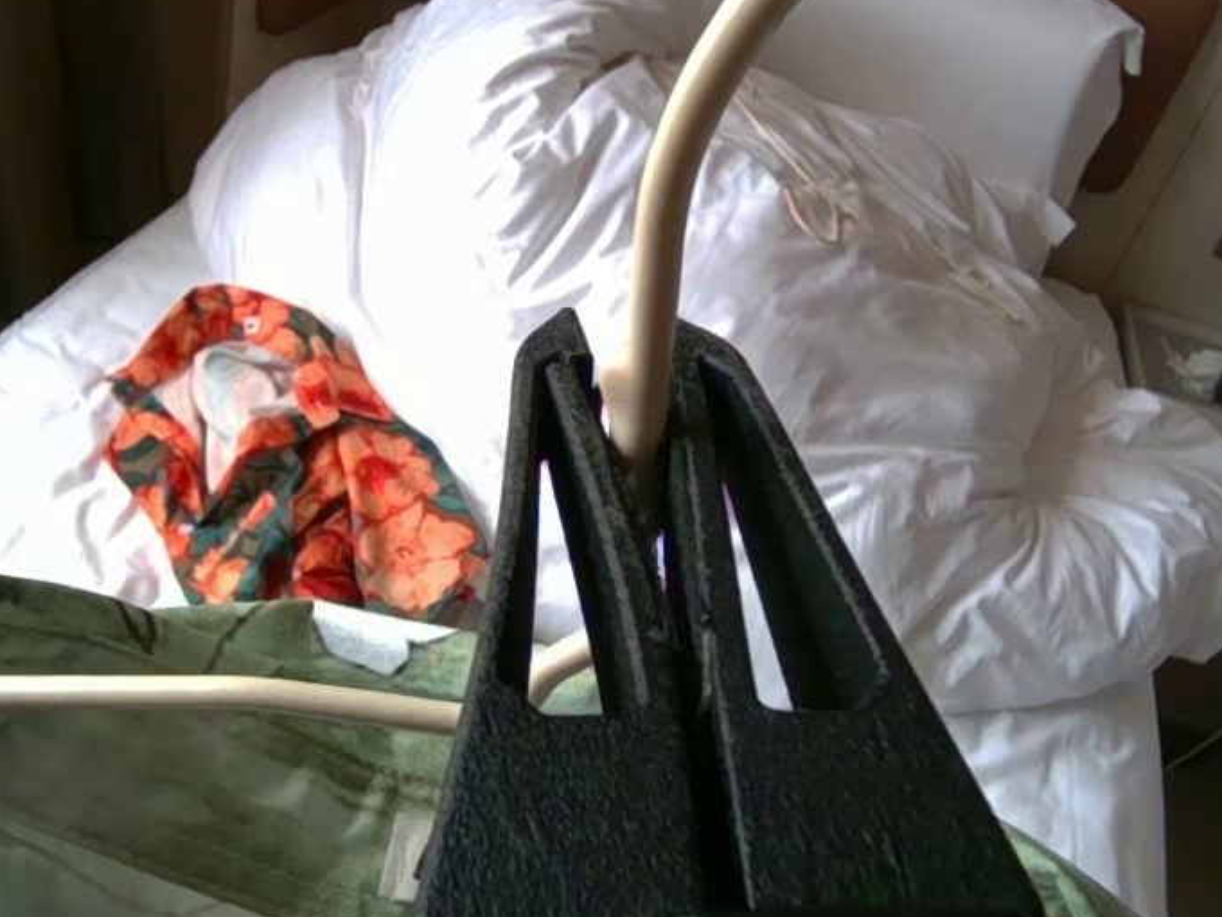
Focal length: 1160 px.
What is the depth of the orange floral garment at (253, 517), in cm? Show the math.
Real span ≈ 23.4 cm
Edge pixels: (177, 581), (388, 406)
Span in the image = √((388 - 177)² + (581 - 406)²) = 274 px
Distance = focal length · real span / span in the image = 1160 · 23.4 / 274 = 99.1 cm
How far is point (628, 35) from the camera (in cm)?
104.4
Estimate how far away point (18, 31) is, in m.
1.832
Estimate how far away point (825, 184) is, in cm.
104.8
